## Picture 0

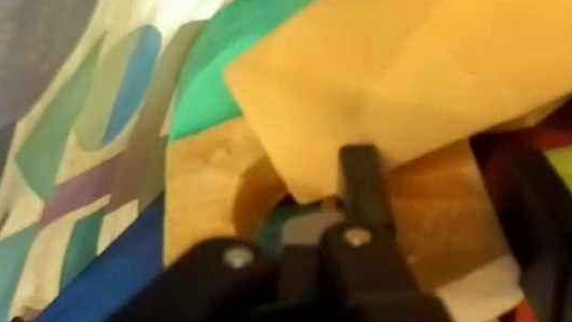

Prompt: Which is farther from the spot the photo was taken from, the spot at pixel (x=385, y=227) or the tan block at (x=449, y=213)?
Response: tan block at (x=449, y=213)

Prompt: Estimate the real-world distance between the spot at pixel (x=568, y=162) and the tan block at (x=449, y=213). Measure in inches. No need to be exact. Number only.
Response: 1

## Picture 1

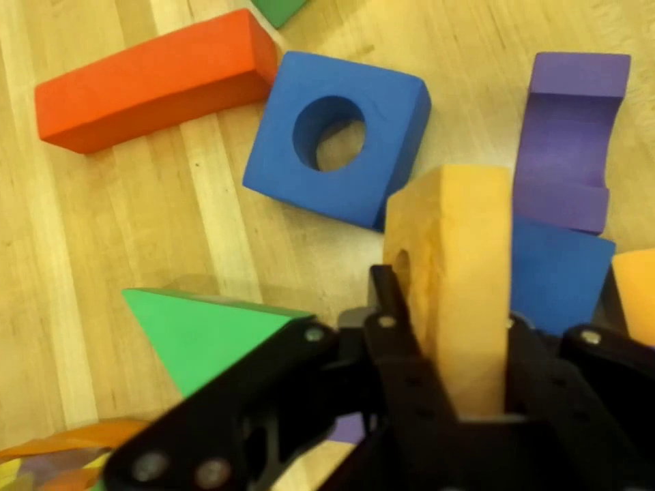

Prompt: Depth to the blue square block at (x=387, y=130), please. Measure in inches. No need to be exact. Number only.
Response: 9

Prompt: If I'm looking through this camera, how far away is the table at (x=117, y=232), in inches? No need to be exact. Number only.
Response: 13

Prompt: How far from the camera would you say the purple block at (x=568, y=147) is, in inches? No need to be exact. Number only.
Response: 9

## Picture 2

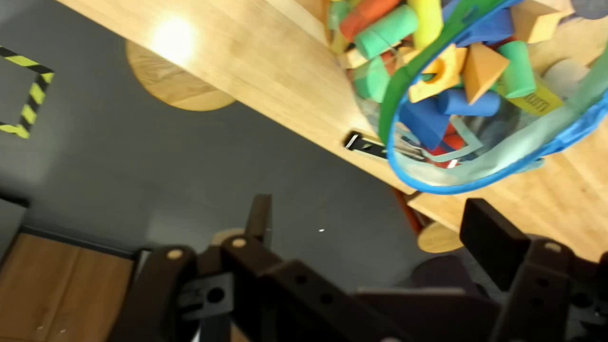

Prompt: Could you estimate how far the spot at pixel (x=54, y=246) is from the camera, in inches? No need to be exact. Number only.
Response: 85

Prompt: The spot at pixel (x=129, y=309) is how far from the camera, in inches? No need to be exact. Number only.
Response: 3

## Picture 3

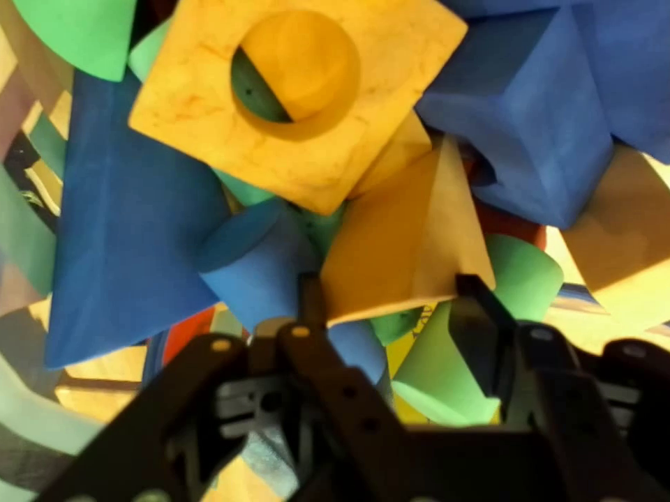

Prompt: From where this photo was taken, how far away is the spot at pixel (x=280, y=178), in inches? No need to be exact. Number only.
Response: 7

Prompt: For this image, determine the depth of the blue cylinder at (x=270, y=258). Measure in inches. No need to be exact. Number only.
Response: 7

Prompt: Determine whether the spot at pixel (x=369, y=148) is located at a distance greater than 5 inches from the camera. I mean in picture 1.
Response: yes

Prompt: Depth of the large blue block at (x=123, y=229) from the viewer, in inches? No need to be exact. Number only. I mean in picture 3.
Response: 7

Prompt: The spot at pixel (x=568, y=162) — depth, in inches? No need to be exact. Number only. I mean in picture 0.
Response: 7

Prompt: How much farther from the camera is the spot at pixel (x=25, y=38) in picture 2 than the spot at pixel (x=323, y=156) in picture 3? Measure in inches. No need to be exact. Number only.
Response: 50

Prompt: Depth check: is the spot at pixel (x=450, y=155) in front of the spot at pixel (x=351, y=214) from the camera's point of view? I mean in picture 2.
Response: yes

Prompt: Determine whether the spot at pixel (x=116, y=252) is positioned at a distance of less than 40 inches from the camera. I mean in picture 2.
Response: no

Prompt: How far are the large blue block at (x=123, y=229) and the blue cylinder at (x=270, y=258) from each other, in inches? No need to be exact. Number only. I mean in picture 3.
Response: 2

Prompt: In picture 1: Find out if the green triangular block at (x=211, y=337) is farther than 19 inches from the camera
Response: no

